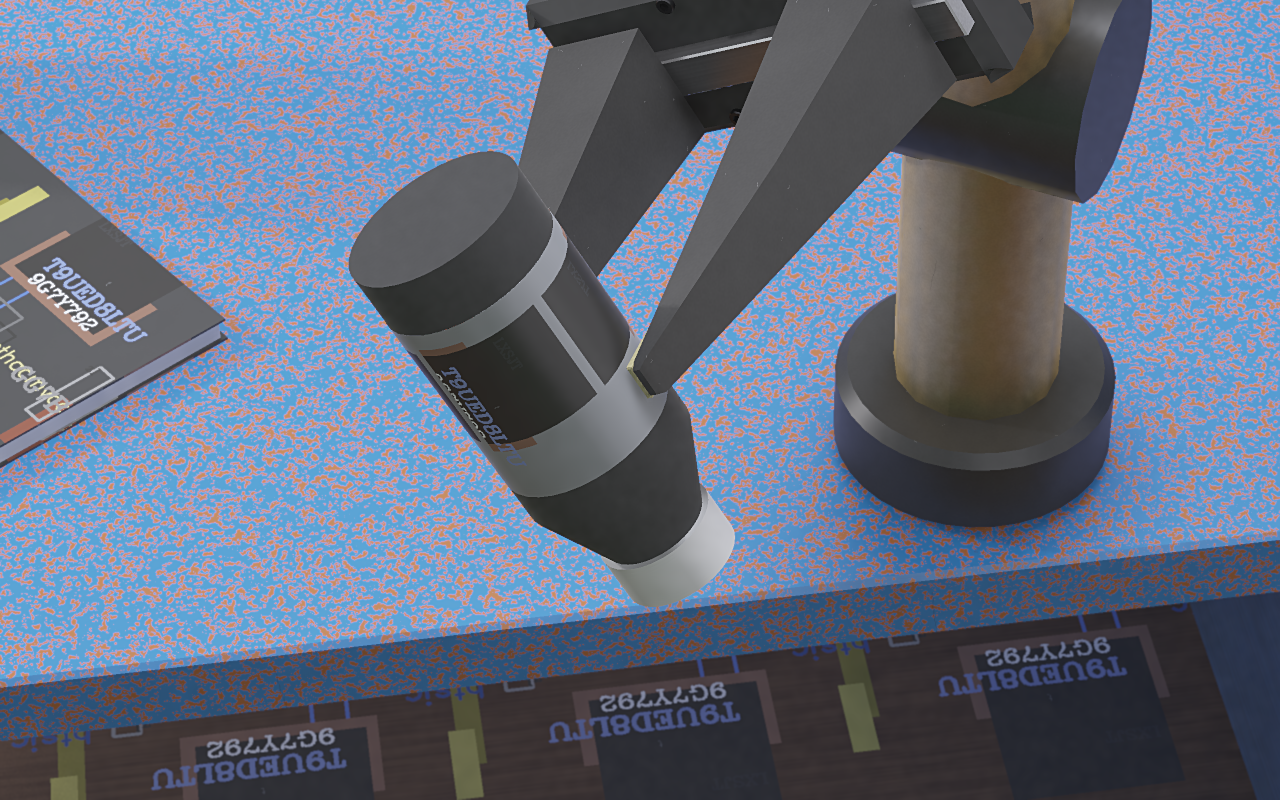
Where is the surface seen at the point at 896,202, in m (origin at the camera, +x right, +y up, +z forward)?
(0.095, 0.073, 1.323)

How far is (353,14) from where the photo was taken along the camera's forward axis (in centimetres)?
141.0

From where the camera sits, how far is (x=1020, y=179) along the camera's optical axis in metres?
1.104

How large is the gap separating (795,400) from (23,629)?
27.8cm

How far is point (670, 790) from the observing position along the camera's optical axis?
6.979 feet

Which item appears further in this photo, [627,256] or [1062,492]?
[627,256]

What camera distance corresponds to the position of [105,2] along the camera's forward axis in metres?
1.419

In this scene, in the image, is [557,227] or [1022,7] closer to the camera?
[557,227]

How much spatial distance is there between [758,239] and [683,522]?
0.069m

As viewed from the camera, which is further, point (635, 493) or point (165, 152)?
point (165, 152)

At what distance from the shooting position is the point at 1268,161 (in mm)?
1336

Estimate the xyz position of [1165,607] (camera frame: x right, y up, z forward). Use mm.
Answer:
(329, -130, 2226)

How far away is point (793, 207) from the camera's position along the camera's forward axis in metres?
0.839

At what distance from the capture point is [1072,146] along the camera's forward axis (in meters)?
1.080

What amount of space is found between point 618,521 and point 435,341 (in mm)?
65

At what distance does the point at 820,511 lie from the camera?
120.8 cm

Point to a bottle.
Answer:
(542, 372)

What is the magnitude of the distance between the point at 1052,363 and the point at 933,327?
49 mm
